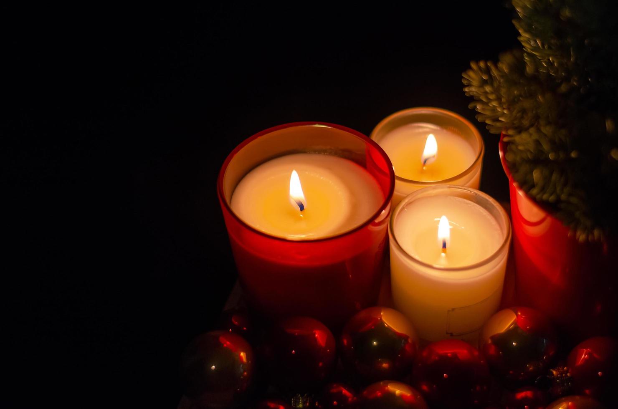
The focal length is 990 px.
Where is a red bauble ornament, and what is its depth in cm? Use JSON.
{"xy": [378, 344], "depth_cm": 46.6}
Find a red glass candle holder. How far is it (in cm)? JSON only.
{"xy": [308, 261], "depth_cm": 46.8}
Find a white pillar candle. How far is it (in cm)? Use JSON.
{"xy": [448, 261], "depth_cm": 49.6}
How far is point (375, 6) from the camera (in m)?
0.635
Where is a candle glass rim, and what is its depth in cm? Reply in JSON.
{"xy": [307, 123], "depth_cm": 50.9}
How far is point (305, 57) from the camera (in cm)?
65.1
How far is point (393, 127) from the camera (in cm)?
56.7
